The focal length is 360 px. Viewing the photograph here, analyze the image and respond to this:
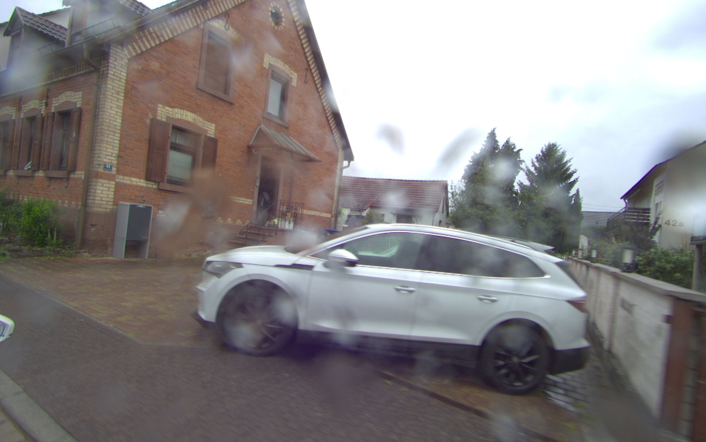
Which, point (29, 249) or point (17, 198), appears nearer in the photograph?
point (29, 249)

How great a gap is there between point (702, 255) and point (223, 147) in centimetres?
2079

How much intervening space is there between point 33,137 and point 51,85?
2.03 m

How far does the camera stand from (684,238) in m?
18.5

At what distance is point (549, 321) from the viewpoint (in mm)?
3825

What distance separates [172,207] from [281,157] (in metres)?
4.64

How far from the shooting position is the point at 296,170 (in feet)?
46.4

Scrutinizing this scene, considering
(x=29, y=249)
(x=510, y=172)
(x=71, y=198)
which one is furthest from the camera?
(x=510, y=172)

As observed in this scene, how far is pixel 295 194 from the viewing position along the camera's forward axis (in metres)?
14.3

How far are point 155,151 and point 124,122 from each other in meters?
0.93

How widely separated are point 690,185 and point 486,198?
11.1 m

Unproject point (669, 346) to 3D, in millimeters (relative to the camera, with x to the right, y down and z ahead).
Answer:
(2525, 888, 2909)

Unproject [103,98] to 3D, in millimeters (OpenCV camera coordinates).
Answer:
(-5766, -2926, 8347)

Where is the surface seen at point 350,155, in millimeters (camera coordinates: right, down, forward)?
(-174, -3370, 17027)

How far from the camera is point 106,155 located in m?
8.42

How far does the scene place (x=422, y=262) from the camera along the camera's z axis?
12.6 ft

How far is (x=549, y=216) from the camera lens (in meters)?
45.6

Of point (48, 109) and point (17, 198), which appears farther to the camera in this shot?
point (17, 198)

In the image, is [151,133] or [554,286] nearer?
[554,286]

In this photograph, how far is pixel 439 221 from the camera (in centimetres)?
3258

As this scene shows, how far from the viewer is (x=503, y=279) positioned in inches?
154

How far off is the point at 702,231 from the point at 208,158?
2317 cm

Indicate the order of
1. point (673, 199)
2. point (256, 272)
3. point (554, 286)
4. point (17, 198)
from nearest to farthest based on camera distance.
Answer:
point (256, 272) < point (554, 286) < point (17, 198) < point (673, 199)
